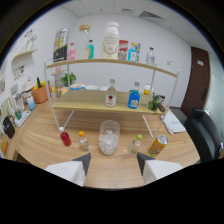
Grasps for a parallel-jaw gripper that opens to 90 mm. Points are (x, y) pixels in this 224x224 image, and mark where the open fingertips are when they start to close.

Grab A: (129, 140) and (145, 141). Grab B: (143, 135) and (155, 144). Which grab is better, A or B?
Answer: A

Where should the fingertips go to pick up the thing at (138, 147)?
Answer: [[130, 136], [143, 147]]

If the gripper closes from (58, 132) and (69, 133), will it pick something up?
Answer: Yes

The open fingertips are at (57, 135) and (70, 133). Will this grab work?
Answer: Yes

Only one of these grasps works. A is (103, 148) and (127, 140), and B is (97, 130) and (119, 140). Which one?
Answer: B

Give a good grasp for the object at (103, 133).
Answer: [[97, 131], [121, 134]]

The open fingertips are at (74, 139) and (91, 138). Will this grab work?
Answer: Yes

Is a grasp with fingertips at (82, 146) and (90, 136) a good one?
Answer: No

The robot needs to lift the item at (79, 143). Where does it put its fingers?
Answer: [[76, 140], [89, 137]]

